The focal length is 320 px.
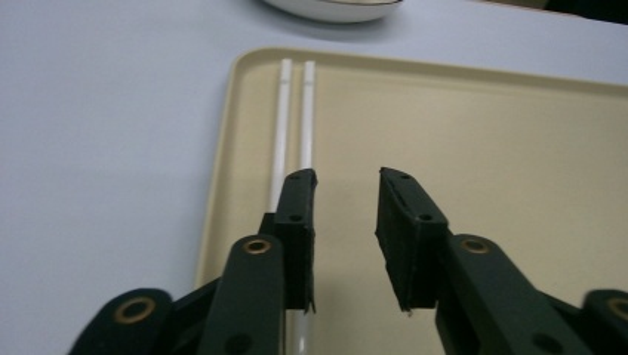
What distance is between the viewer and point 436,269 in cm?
7.6

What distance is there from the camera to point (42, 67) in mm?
197

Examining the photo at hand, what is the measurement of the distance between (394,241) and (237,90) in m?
0.152

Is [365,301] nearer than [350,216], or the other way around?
[365,301]

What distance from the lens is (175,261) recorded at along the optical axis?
0.130 meters

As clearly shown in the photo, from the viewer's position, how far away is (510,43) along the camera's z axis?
0.354 metres

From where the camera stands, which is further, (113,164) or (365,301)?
(113,164)

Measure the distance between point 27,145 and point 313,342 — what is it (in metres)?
0.163

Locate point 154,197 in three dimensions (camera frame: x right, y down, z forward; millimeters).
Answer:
(-74, 9, 149)

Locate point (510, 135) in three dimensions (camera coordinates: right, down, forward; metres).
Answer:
(0.138, -0.030, 0.225)

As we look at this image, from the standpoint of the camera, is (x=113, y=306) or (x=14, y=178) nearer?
(x=113, y=306)

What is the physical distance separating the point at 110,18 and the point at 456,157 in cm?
27.8

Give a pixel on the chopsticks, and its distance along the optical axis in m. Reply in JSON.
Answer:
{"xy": [308, 122], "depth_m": 0.197}

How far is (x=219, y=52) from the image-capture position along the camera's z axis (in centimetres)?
24.2

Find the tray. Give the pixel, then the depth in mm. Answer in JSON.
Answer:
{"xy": [224, 169], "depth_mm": 161}

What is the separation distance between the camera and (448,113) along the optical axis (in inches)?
9.08

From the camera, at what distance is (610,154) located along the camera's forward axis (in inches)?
9.08

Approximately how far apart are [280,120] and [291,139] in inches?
0.61

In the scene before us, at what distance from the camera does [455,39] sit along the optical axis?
33.5 cm
